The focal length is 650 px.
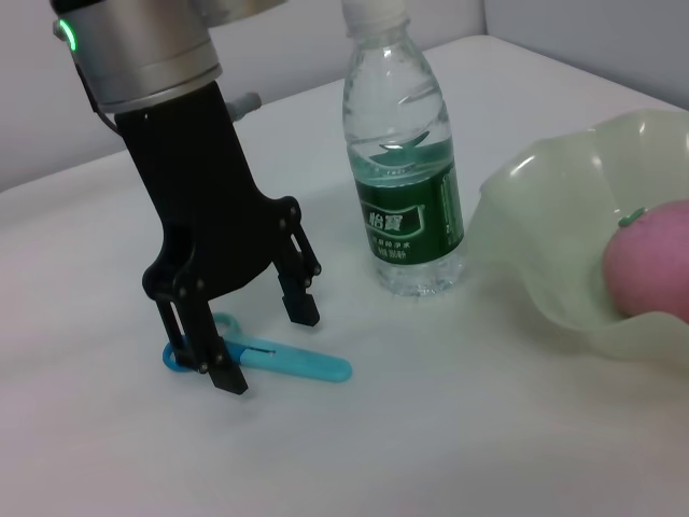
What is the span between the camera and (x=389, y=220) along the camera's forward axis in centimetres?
37.0

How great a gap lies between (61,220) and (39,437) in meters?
0.28

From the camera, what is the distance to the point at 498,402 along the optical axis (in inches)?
12.72

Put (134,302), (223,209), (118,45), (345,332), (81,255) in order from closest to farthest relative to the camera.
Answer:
(118,45), (223,209), (345,332), (134,302), (81,255)

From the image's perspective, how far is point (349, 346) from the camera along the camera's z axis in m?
0.38

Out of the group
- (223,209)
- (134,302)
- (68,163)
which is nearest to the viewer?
(223,209)

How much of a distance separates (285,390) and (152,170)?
0.14 metres

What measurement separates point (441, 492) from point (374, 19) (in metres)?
0.22

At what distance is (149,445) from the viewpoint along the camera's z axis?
34.8cm

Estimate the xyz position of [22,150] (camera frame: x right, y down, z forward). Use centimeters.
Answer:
(-35.2, -11.8, 70.3)

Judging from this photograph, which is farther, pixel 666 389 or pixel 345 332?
pixel 345 332

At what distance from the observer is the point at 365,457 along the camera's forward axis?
1.023ft

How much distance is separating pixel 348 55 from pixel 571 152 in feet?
1.39

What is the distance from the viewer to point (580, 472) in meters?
0.28

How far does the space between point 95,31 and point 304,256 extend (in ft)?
0.52

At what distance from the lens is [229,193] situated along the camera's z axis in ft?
0.98

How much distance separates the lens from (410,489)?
29.3 cm

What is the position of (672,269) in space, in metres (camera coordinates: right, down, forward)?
(0.149, 0.004, 0.307)

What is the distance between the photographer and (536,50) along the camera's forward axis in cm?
71.3

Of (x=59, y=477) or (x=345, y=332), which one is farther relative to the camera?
(x=345, y=332)

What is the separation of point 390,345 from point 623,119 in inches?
8.15

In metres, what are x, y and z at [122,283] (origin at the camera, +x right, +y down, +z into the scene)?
(-0.171, 0.018, 0.489)

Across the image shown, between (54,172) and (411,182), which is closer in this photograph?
(411,182)
